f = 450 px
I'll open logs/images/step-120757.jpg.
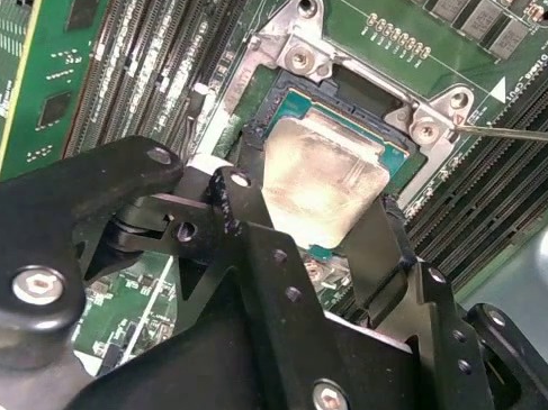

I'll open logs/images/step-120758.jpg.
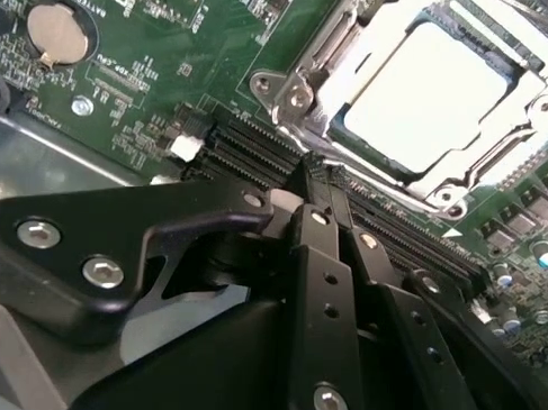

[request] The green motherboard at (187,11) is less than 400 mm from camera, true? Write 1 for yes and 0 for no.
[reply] 1
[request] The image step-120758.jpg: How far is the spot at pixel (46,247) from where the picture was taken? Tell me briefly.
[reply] 69 mm, roughly.
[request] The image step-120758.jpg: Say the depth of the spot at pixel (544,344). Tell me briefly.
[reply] Approximately 227 mm.
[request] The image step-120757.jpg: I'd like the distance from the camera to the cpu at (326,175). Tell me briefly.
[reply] 145 mm, roughly.
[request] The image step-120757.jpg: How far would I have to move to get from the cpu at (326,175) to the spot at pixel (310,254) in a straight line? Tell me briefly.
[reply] About 35 mm.
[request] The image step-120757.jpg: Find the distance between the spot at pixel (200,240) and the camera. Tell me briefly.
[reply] 106 mm from the camera.
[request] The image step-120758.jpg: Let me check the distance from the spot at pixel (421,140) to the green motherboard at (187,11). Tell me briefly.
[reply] I'd say 91 mm.
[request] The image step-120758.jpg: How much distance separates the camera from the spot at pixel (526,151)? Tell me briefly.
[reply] The depth is 162 mm.
